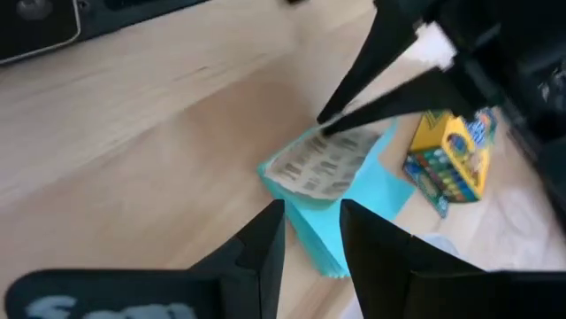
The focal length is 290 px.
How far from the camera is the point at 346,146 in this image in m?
0.189

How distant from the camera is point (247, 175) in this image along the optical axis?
0.154m

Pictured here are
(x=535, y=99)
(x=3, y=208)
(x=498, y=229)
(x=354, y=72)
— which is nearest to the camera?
(x=3, y=208)

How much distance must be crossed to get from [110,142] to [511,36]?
0.543 ft

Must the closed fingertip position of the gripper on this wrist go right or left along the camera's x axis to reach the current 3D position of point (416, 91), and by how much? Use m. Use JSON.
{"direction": "right", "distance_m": 0.054}

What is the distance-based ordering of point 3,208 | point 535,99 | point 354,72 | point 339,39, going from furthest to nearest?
1. point 339,39
2. point 354,72
3. point 535,99
4. point 3,208

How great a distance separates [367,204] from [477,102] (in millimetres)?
96

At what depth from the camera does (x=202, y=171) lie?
0.142 meters

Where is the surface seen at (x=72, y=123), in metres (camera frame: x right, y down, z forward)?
(-0.086, -0.015, 0.115)

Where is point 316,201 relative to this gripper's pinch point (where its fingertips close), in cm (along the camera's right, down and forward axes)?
(0.7, 0.4, 5.3)

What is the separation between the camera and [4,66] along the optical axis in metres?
0.106

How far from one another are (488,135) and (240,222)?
0.247 meters

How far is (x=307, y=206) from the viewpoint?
16.4 cm

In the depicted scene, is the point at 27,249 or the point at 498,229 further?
the point at 498,229

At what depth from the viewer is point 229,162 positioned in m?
0.150

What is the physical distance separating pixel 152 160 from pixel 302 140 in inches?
3.41

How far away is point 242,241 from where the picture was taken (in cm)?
7.1

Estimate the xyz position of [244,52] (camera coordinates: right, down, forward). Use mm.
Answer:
(-23, -62, 165)

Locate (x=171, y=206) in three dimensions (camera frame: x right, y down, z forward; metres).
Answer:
(-0.052, 0.021, 0.131)

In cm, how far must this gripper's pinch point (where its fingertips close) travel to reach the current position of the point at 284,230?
2.3

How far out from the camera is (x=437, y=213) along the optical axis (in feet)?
0.814

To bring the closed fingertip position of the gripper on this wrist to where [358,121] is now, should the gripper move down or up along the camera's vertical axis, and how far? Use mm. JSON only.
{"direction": "up", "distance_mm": 41}

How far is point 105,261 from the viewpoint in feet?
0.376

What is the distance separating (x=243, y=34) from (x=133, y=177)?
10.0 centimetres

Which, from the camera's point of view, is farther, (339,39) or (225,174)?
(339,39)

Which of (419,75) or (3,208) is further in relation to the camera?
(419,75)
